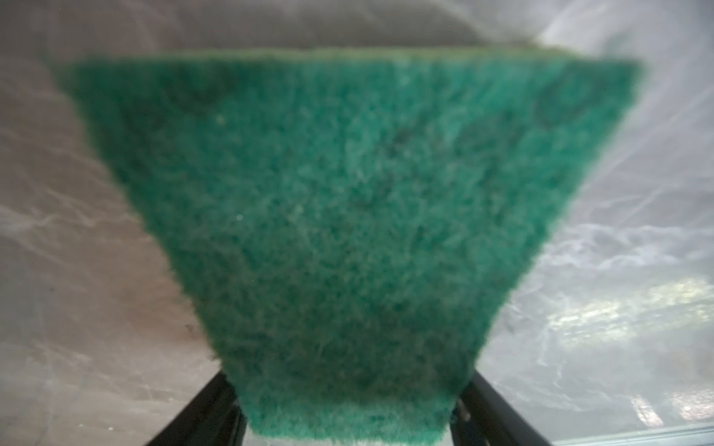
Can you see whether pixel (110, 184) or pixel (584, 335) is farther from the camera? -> pixel (584, 335)
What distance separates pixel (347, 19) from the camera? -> approx. 1.7in
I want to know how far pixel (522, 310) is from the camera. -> approx. 3.3in
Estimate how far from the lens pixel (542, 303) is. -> approx. 3.2in
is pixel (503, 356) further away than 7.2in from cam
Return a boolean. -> false
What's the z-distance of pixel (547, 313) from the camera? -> approx. 3.3in
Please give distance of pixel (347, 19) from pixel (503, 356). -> approx. 4.5in
